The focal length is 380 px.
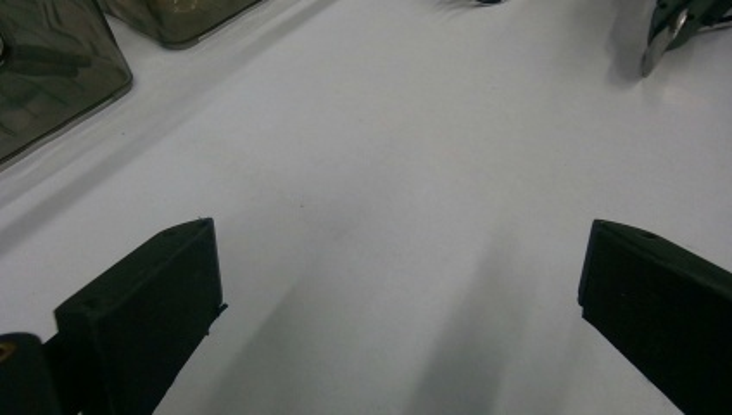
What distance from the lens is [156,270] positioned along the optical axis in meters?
0.064

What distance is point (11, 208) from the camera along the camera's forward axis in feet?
0.413

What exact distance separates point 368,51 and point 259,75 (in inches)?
2.25

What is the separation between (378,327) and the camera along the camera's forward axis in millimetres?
116

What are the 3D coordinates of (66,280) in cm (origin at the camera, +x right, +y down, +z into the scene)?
(-9.2, 2.2, 11.4)

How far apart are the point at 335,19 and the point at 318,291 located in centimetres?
15.5

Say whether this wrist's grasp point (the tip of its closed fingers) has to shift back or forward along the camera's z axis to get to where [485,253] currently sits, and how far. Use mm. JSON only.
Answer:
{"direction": "forward", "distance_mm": 21}

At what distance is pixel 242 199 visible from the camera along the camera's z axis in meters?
0.137

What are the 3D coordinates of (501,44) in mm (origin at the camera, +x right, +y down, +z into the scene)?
(76, -91, 208)

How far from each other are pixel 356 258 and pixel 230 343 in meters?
0.047

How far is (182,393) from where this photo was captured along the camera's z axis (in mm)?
101

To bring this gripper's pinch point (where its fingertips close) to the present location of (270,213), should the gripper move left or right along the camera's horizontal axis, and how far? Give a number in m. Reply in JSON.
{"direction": "left", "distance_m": 0.044}

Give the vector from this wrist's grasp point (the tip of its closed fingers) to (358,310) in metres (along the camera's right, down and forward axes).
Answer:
(-0.012, 0.025, 0.005)

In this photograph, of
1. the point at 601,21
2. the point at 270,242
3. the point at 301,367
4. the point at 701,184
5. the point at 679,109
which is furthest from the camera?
the point at 601,21

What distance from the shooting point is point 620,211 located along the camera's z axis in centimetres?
15.1

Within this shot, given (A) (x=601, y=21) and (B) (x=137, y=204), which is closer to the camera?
(B) (x=137, y=204)

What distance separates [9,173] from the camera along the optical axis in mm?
133

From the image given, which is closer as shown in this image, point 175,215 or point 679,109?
point 175,215

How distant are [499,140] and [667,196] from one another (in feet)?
0.242

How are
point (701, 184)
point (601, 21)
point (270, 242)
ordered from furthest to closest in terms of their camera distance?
point (601, 21) > point (701, 184) > point (270, 242)

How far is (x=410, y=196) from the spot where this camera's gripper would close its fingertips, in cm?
3.4

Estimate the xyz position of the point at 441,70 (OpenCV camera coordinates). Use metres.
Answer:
(0.038, -0.070, 0.190)

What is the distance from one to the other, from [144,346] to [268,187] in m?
0.085

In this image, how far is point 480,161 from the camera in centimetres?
15.9

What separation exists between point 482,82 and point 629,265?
0.449ft

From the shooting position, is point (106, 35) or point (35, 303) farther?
point (106, 35)

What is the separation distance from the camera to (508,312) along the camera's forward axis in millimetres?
123
